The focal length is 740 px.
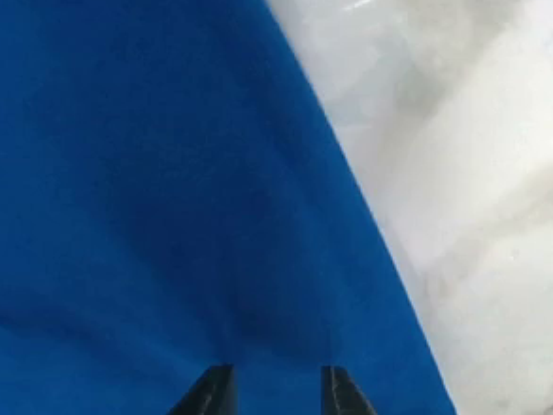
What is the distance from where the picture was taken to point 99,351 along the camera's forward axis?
0.539 feet

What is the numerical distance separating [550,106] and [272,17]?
5.9cm

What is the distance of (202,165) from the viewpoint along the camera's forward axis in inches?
5.43

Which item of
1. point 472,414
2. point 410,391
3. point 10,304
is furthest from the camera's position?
point 472,414

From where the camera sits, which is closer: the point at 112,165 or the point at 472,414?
the point at 112,165

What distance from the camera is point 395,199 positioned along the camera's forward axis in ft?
0.50

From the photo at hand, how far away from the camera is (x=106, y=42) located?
0.12 m

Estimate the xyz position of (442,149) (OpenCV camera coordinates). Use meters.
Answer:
(0.033, -0.011, 0.147)

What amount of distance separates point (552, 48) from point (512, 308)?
0.248 ft

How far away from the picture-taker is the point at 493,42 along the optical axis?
0.433 feet

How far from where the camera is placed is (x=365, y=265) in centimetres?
16.0

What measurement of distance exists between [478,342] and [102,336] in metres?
0.10

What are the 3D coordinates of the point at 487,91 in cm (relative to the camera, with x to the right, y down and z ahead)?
(3.9, -2.1, 13.9)

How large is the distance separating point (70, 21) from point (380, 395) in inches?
4.68

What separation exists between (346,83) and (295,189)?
0.02 meters

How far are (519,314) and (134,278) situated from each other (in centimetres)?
9.9

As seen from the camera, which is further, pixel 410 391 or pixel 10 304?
pixel 410 391

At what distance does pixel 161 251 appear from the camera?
14.9cm

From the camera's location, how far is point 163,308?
0.16 metres

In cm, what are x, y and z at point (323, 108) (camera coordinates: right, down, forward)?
(0.9, -1.8, 13.6)

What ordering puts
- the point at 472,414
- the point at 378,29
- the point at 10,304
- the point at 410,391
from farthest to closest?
1. the point at 472,414
2. the point at 410,391
3. the point at 10,304
4. the point at 378,29

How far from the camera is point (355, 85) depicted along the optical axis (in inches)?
5.28

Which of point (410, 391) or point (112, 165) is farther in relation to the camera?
point (410, 391)
